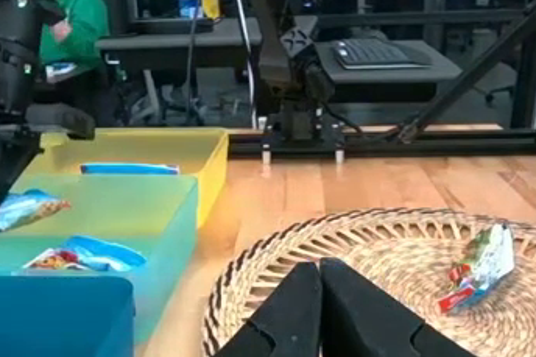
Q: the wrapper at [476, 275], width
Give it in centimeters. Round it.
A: 3
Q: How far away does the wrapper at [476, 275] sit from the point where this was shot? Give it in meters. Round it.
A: 0.40
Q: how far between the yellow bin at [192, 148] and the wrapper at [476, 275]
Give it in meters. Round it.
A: 0.42
